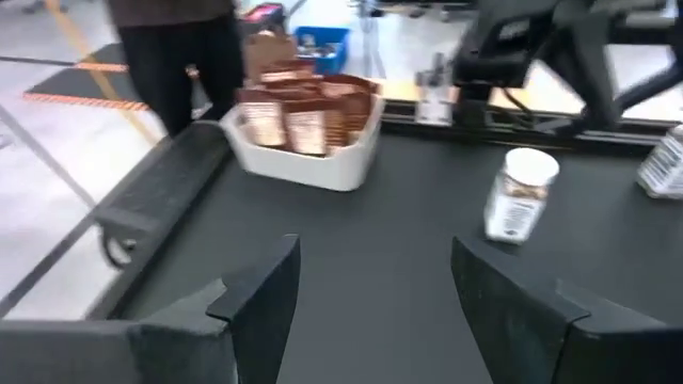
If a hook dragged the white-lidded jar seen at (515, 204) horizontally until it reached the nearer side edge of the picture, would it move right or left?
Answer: right
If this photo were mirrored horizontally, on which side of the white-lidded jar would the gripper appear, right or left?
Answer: right
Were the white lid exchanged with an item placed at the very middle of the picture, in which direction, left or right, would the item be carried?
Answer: right
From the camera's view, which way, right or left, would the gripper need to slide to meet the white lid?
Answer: right
